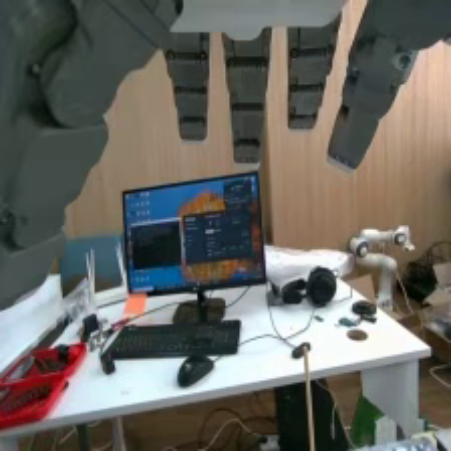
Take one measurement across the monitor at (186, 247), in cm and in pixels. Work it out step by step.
True size ≈ 53.7 cm
Endpoints: (125, 252), (262, 242)
Size in pixels = √((262 - 125)² + (252 - 242)²) = 137 px
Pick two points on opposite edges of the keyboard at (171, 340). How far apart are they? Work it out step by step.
True size ≈ 43.0 cm
Endpoints: (111, 344), (237, 337)
Size in pixels = √((237 - 111)² + (344 - 337)²) = 126 px
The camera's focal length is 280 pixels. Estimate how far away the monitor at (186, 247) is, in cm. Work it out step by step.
Depth = focal length × true size / size in pixels = 280 × 53.7 / 137 = 109.8 cm
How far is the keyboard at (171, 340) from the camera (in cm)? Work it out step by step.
Depth = focal length × true size / size in pixels = 280 × 43.0 / 126 = 95.6 cm
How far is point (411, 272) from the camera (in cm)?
279.7
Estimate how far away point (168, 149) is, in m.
2.620
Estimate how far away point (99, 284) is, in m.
1.888
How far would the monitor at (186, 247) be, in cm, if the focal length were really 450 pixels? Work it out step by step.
Depth = focal length × true size / size in pixels = 450 × 53.7 / 137 = 176.4 cm
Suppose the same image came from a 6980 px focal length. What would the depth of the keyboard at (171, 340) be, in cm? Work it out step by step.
Depth = focal length × true size / size in pixels = 6980 × 43.0 / 126 = 2382.1 cm
